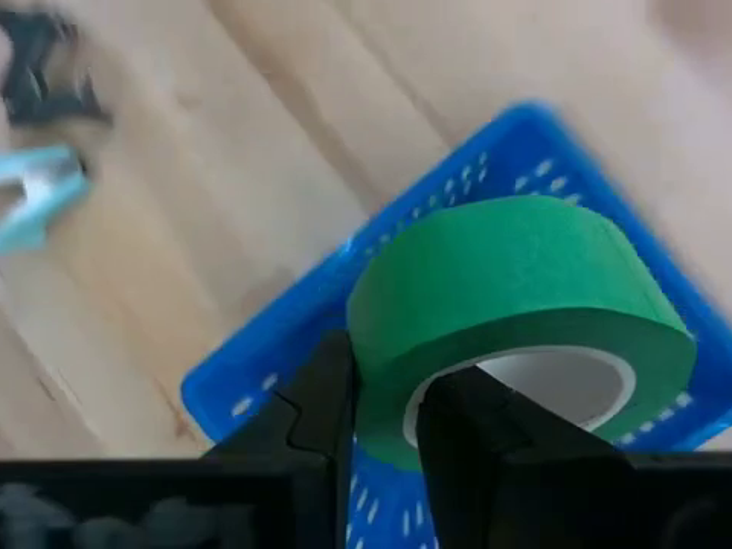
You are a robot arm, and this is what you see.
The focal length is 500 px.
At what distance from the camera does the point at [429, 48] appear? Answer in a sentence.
Measured from the camera, the point at [429, 48] is 207 mm away.
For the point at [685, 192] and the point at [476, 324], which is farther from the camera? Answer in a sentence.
Looking at the point at [685, 192] and the point at [476, 324], the one further back is the point at [685, 192].
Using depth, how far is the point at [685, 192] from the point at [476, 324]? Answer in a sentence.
The Euclidean distance from the point at [685, 192] to the point at [476, 324] measures 169 mm.
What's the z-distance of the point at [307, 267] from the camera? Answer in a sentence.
Looking through the camera, the point at [307, 267] is about 222 mm away.
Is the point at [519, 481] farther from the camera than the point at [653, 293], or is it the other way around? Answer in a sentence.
Of the two, the point at [519, 481] and the point at [653, 293], the farther is the point at [653, 293].
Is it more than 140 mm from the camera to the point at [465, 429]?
no
